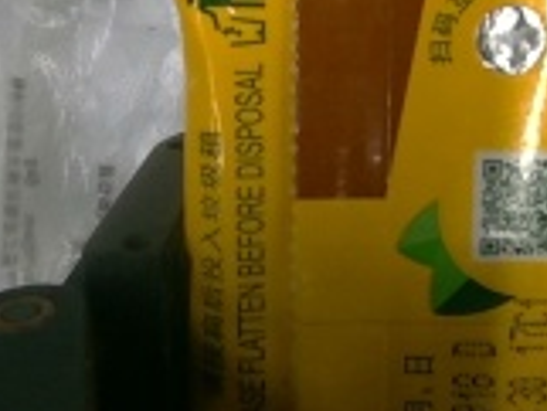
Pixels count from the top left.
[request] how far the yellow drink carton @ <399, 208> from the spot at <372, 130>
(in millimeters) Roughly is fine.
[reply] 8 millimeters
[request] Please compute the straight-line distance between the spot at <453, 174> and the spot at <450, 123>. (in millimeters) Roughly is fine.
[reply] 5 millimeters
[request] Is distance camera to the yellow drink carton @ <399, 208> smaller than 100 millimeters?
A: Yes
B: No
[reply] A
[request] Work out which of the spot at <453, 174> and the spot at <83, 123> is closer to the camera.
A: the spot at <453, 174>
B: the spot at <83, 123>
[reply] A
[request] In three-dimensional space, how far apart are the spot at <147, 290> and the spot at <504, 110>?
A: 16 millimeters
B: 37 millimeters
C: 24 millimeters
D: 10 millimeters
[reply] B
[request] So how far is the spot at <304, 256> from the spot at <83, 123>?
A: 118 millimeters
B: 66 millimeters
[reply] A
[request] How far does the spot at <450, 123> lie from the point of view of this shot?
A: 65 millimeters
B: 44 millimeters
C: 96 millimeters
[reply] A
